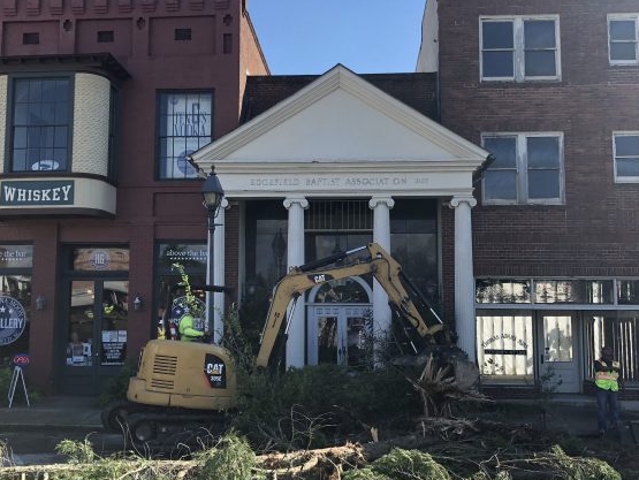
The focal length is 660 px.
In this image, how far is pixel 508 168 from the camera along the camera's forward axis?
1652cm

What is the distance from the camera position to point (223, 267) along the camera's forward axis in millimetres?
15804

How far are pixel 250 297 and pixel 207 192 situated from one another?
5193mm

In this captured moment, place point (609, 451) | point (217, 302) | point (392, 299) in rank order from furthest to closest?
point (217, 302)
point (392, 299)
point (609, 451)

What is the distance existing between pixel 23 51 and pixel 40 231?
4863 mm

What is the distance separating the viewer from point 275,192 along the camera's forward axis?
49.7 ft

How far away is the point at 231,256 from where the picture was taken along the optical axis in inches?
637

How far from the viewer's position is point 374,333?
46.8 ft

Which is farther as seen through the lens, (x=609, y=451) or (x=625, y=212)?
(x=625, y=212)

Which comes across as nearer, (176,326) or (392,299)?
(392,299)

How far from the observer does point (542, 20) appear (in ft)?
55.5

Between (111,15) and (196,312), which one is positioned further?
(111,15)

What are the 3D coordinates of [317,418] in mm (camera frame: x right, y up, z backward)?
(-31, -2448, -9056)

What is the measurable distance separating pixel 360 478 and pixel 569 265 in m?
10.2

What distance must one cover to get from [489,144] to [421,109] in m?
2.03

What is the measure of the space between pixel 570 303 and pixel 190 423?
33.3 feet

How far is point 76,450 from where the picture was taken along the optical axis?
6.20 meters

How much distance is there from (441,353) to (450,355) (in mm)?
157

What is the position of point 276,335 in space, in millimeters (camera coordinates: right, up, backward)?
(-694, -1558, -10763)

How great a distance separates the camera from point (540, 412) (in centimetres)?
1134

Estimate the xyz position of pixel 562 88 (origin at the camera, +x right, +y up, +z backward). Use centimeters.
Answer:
(615, 385, -1658)

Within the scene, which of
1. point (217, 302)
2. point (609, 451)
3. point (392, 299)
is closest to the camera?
point (609, 451)

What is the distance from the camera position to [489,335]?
1644cm
